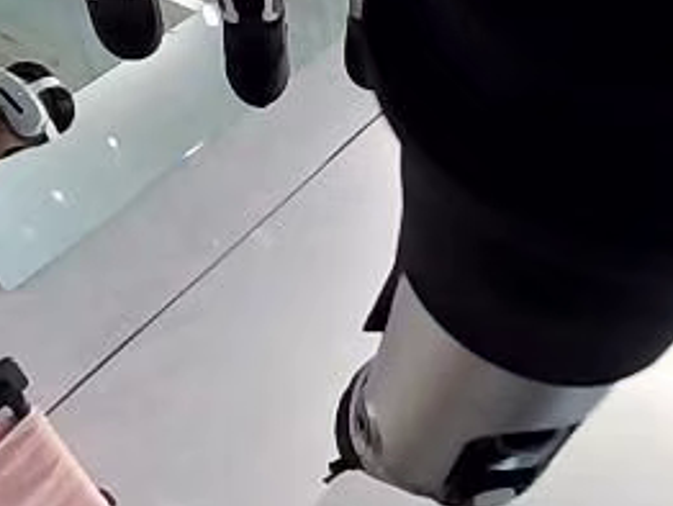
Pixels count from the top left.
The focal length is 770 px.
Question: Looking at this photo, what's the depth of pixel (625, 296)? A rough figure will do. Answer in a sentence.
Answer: The distance from the camera to pixel (625, 296) is 8 centimetres.

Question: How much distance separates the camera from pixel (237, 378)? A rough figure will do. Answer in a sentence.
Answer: Seen from the camera, pixel (237, 378) lies at a depth of 115 centimetres.

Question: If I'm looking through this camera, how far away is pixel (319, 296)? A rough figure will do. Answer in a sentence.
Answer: From the lens, pixel (319, 296) is about 124 centimetres away.

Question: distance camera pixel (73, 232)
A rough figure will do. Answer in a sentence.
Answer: Seen from the camera, pixel (73, 232) lies at a depth of 83 centimetres.

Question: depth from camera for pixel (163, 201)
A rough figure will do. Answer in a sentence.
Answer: The estimated depth of pixel (163, 201) from the camera is 92 centimetres.

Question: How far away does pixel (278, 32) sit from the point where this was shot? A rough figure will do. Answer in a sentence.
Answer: Seen from the camera, pixel (278, 32) lies at a depth of 19 centimetres.

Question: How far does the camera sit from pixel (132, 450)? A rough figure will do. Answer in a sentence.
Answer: Looking through the camera, pixel (132, 450) is about 102 centimetres away.

